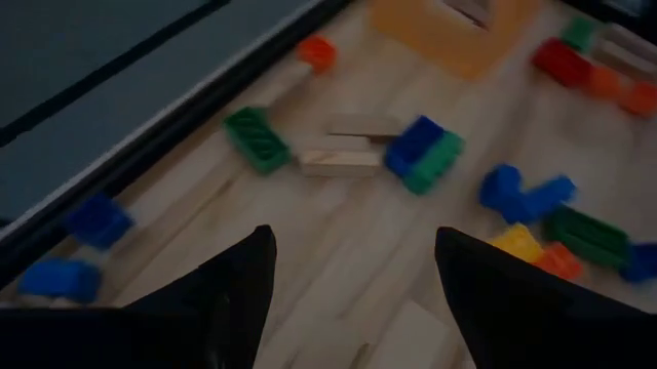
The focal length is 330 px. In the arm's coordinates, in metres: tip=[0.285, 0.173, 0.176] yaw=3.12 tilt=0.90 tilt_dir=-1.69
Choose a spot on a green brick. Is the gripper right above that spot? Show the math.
Green brick: pixel (258, 138)
Where the gripper would land: (316, 326)
Gap right in the image ~ -0.060 m
Gap up in the image ~ 0.156 m
Image right, in the arm's axes = (cos(yaw), sin(yaw)) = (cos(3.12), sin(3.12)) = (-1.000, 0.022)
Image up, in the arm's axes = (-sin(yaw), cos(yaw)) = (-0.022, -1.000)
Move = gap right * image right + gap up * image up = -0.060 * (-1.000, 0.022) + 0.156 * (-0.022, -1.000) = (0.057, -0.157) m
Goal = tip + move = (0.285, 0.173) + (0.057, -0.157) = (0.342, 0.016) m
Distance to move = sqrt(0.057**2 + (-0.157)**2) = 0.167 m
Lined up (within 0.02 m)? 0.167 >= 0.02, so no
